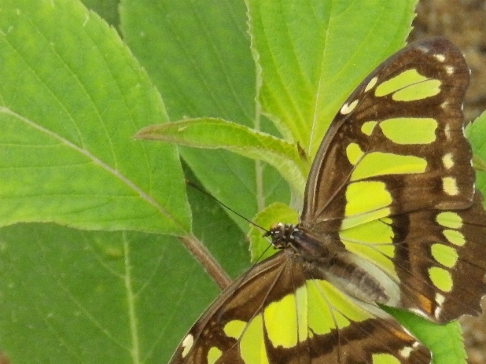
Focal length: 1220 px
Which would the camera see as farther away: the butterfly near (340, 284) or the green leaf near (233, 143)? the butterfly
